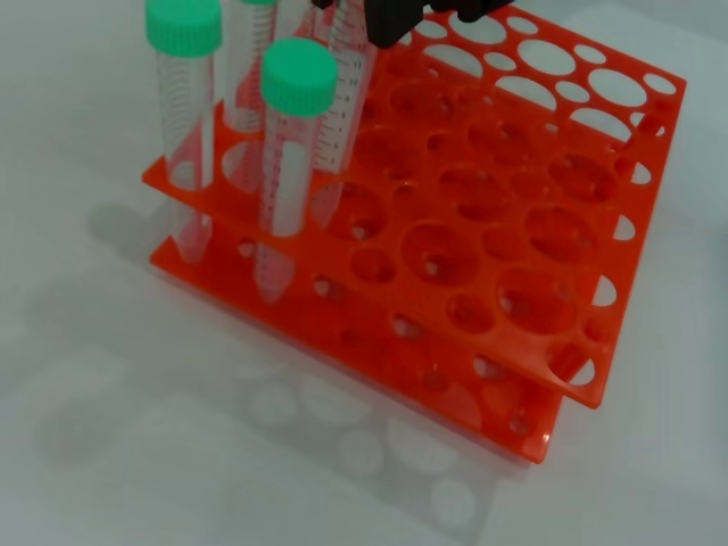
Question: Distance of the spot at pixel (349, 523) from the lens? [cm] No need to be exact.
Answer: 23cm

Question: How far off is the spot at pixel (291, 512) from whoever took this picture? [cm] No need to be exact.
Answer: 23cm

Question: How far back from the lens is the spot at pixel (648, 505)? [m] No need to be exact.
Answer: 0.26m

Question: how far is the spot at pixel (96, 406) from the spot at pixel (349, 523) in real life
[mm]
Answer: 95mm

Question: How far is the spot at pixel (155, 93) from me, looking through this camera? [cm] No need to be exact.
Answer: 34cm

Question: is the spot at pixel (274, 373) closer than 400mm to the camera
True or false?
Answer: True

